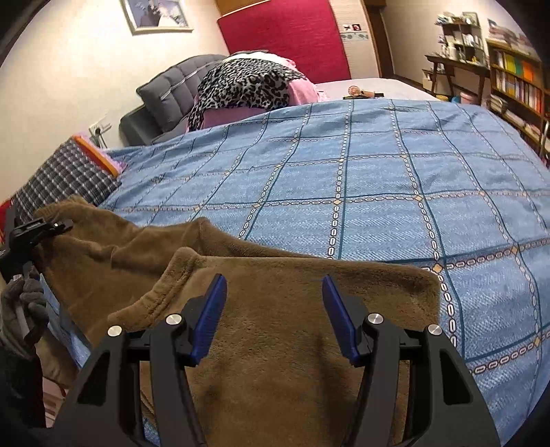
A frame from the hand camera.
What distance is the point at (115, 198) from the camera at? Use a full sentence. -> The point at (115, 198) appears at a camera distance of 55.3 centimeters.
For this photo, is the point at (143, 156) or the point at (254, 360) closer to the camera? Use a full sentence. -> The point at (143, 156) and the point at (254, 360) differ in depth, and the closer of them is the point at (254, 360).
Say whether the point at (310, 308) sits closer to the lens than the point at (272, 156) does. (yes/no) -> Yes
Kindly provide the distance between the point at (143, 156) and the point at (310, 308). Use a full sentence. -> The point at (143, 156) and the point at (310, 308) sit about 98.6 centimeters from each other.
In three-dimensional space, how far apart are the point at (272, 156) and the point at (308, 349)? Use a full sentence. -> The segment joining the point at (272, 156) and the point at (308, 349) has a length of 43.7 centimeters.
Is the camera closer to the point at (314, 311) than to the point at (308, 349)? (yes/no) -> No
